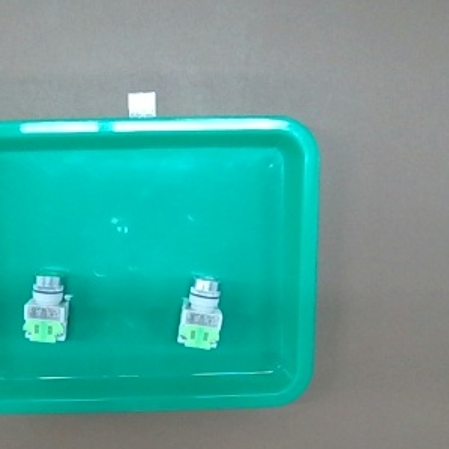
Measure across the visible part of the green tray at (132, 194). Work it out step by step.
True span ≈ 26.3 cm
Opposite edges: (126, 119), (133, 410)
Span in the image = √((133 - 126)² + (410 - 119)²) = 291 px
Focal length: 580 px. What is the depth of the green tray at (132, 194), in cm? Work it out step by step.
Distance from the camera = focal length · true span / span in the image = 580 · 26.3 / 291 = 52.4 cm
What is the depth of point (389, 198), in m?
0.54
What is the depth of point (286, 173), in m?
0.53
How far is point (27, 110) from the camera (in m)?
0.52
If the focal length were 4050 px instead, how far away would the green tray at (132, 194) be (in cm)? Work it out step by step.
Distance from the camera = focal length · true span / span in the image = 4050 · 26.3 / 291 = 366.0 cm
